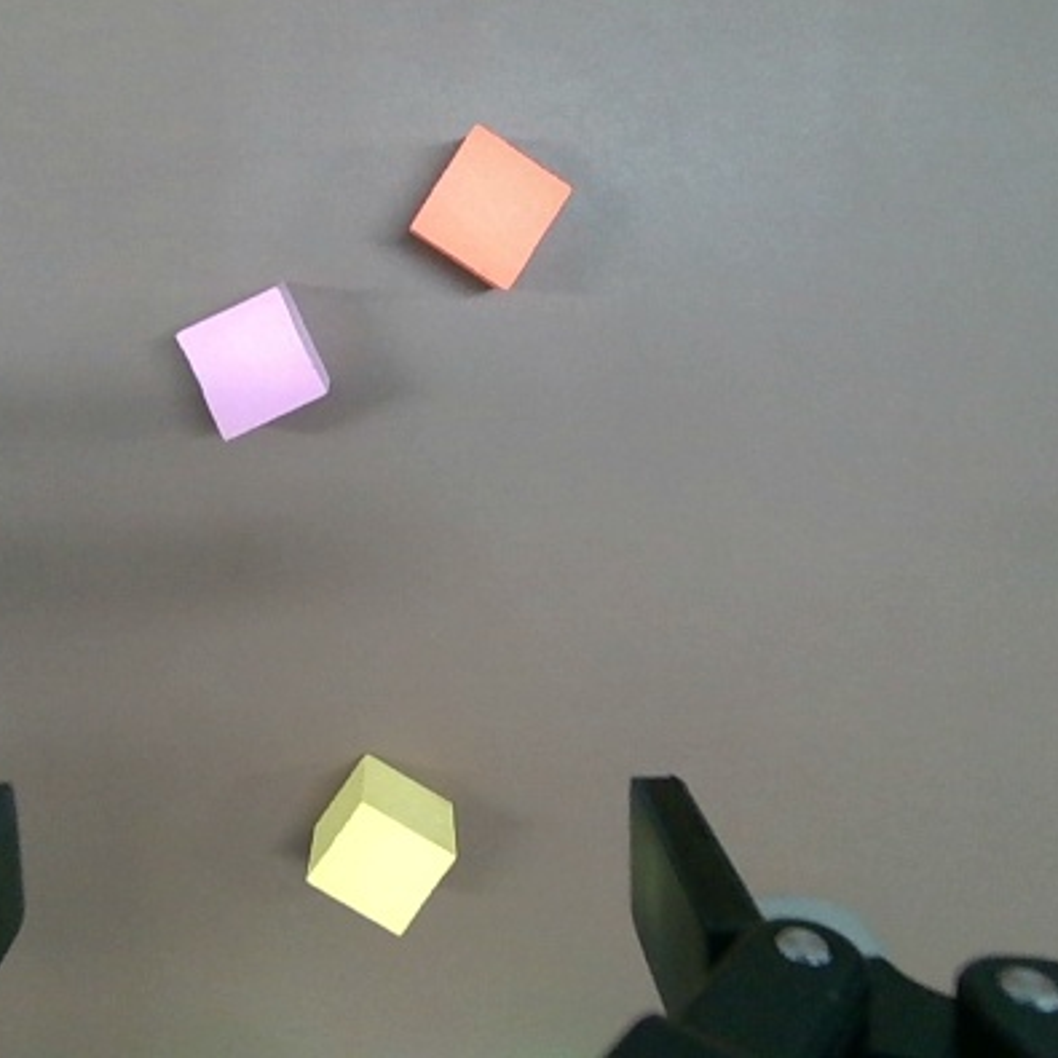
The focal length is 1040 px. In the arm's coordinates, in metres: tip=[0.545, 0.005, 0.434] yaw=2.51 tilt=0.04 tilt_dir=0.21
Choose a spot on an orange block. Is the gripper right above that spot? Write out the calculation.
Orange block: at (491, 202)
Going straight down, the gripper lands at: (388, 412)
Error right in the picture ≈ 0.055 m
Error up in the picture ≈ 0.115 m
Picture right, in the arm's axes = (cos(yaw), sin(yaw)) = (cos(2.51), sin(2.51)) = (-0.807, 0.590)
Picture up, in the arm's axes = (-sin(yaw), cos(yaw)) = (-0.590, -0.807)
Move = error right * picture right + error up * picture up = 0.055 * (-0.807, 0.590) + 0.115 * (-0.590, -0.807) = (-0.112, -0.060) m
Goal = tip + move = (0.545, 0.005) + (-0.112, -0.060) = (0.433, -0.055) m
Length of the move = sqrt((-0.112)^2 + (-0.060)^2) = 0.127 m
Lined up (within 0.02 m)? 0.127 >= 0.02, so no
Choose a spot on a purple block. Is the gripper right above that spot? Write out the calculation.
Purple block: at (255, 360)
Going straight down, the gripper lands at: (388, 412)
Error right in the picture ≈ -0.066 m
Error up in the picture ≈ 0.037 m
Picture right, in the arm's axes = (cos(yaw), sin(yaw)) = (cos(2.51), sin(2.51)) = (-0.807, 0.590)
Picture up, in the arm's axes = (-sin(yaw), cos(yaw)) = (-0.590, -0.807)
Move = error right * picture right + error up * picture up = -0.066 * (-0.807, 0.590) + 0.037 * (-0.590, -0.807) = (0.031, -0.069) m
Goal = tip + move = (0.545, 0.005) + (0.031, -0.069) = (0.576, -0.064) m
Length of the move = sqrt(0.031^2 + (-0.069)^2) = 0.076 m
Lined up (within 0.02 m)? 0.076 >= 0.02, so no
